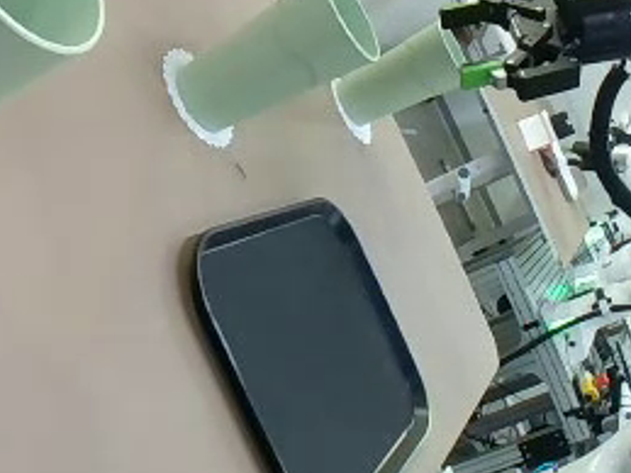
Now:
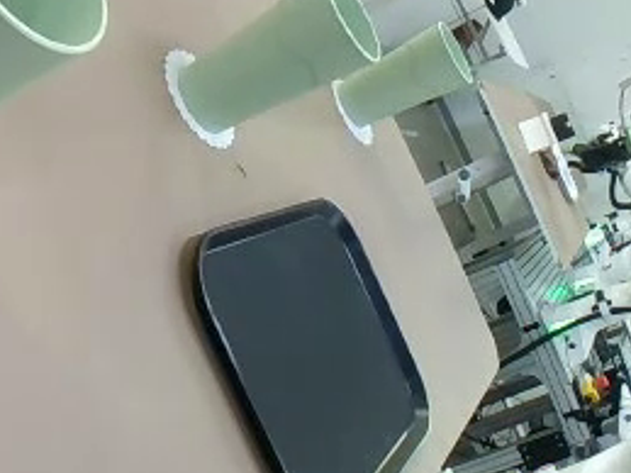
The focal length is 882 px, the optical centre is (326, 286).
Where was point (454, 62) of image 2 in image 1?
[453, 60]
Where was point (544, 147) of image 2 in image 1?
[544, 145]
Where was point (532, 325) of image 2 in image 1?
[532, 323]
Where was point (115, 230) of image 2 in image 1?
[114, 230]
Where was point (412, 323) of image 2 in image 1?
[412, 322]
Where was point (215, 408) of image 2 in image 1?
[214, 408]
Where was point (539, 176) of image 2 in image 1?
[539, 175]
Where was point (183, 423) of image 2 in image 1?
[182, 423]
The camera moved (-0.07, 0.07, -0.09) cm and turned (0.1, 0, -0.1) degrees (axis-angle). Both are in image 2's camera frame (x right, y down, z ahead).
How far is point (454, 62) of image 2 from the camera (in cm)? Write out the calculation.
Match in image 1: (453, 60)
Lens distortion: too large to triangulate
Depth by eye ≈ 103.1 cm
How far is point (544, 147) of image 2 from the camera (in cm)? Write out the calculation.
Match in image 1: (544, 145)
Lens distortion: too large to triangulate
Depth by eye ≈ 278.5 cm
